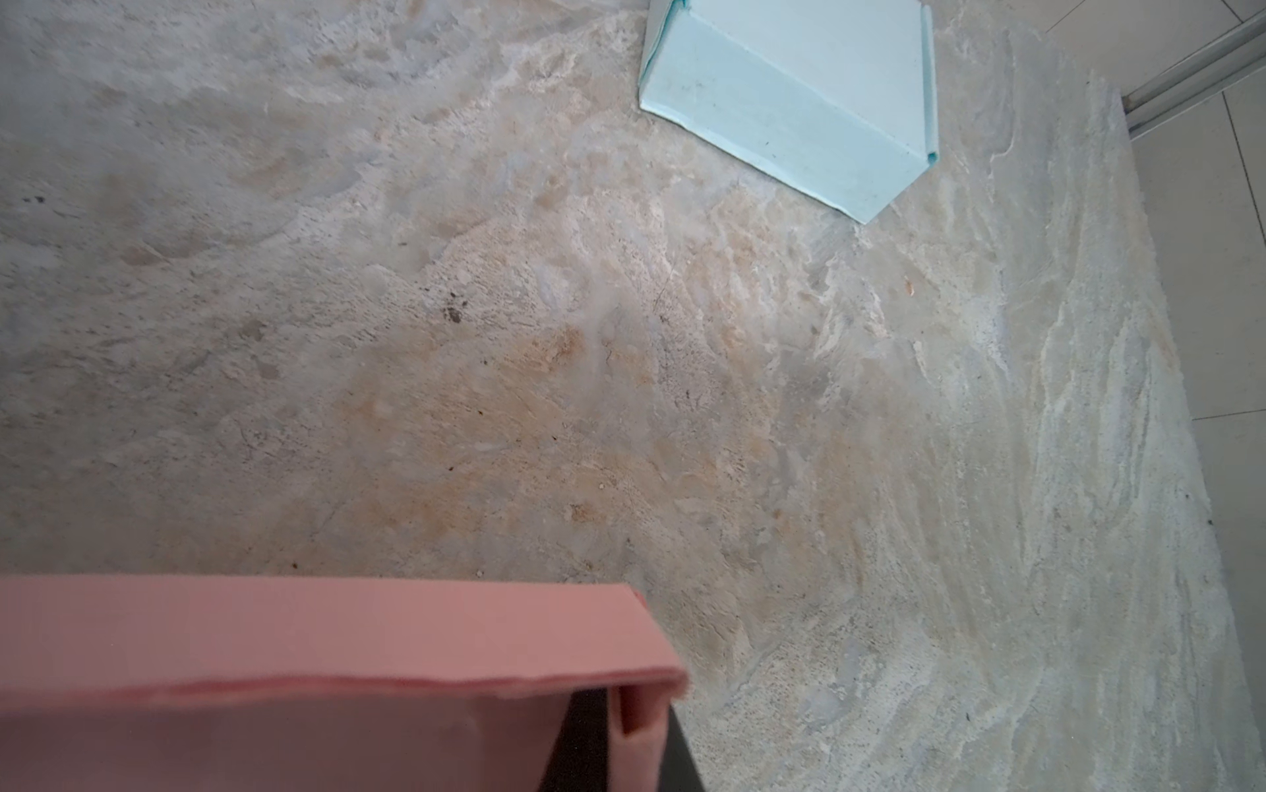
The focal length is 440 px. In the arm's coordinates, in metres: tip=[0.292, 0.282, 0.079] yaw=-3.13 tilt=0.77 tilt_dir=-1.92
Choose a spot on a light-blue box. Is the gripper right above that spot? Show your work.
Light-blue box: pixel (802, 84)
Where the gripper would land: (541, 626)
Gap right in the picture ≈ 0.103 m
Gap up in the picture ≈ 0.214 m
Picture right, in the arm's axes = (cos(yaw), sin(yaw)) = (cos(-3.13), sin(-3.13)) = (-1.000, -0.012)
Picture up, in the arm's axes = (-sin(yaw), cos(yaw)) = (0.012, -1.000)
Move = gap right * picture right + gap up * picture up = 0.103 * (-1.000, -0.012) + 0.214 * (0.012, -1.000) = (-0.100, -0.215) m
Target = tip + move = (0.292, 0.282) + (-0.100, -0.215) = (0.192, 0.067) m
Length of the move = sqrt((-0.100)^2 + (-0.215)^2) = 0.237 m
Lined up (within 0.02 m)? 0.237 >= 0.02, so no
